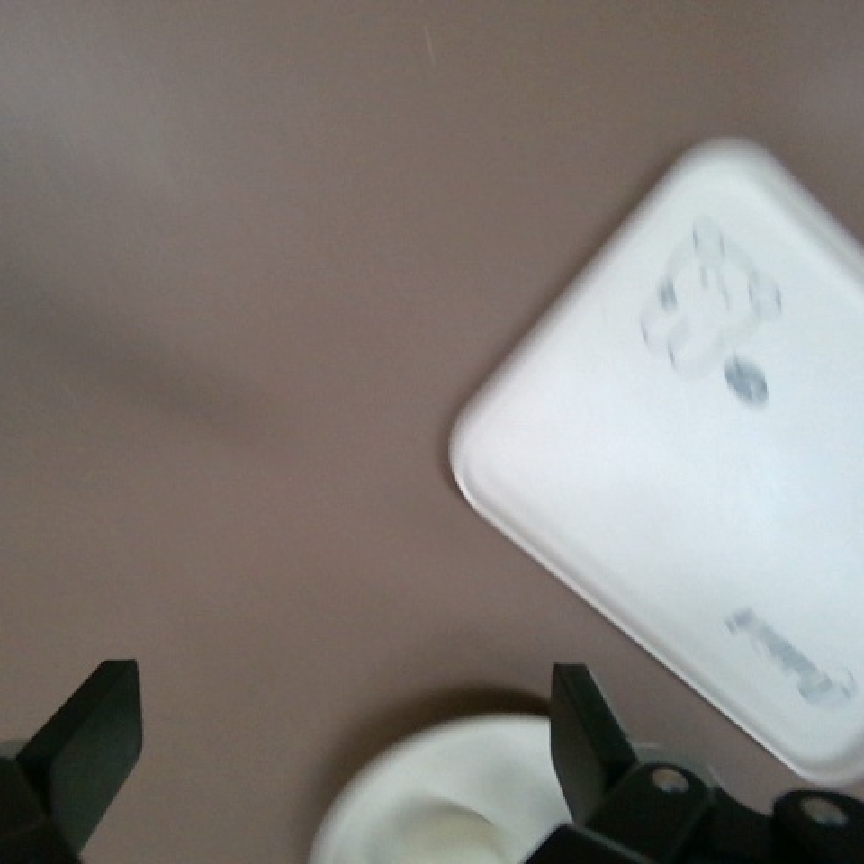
What is the depth value of the plate at 438,803? Roughly is fine.
Answer:
0.39 m.
Looking at the gripper, is the tray at 654,486 off to its left or its right?
Answer:
Right.
Which way to the plate at 438,803 from the tool tip, left or right?
Answer:
Right.
After a 0.4 m push forward along its pointing axis, is the end effector still shy of the tray at 654,486? Yes or no?
Answer:
No.
